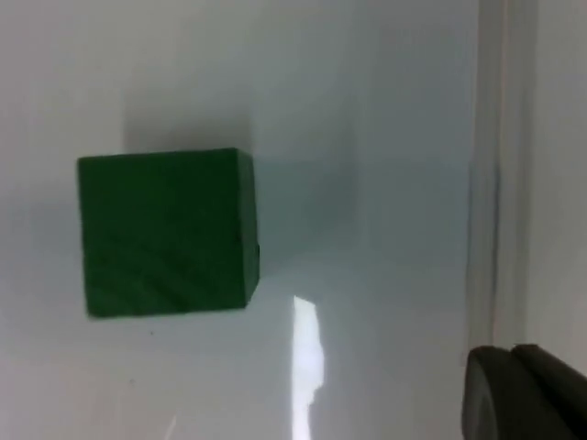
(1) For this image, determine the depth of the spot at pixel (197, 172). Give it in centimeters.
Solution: 17.0 cm
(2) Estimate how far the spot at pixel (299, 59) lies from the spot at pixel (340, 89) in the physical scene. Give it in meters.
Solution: 0.020 m
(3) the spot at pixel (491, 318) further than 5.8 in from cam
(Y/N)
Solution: Y
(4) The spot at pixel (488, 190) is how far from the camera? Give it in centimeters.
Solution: 21.5 cm
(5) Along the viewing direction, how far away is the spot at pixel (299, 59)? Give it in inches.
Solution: 8.6 in
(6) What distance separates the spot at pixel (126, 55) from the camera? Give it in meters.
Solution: 0.221 m
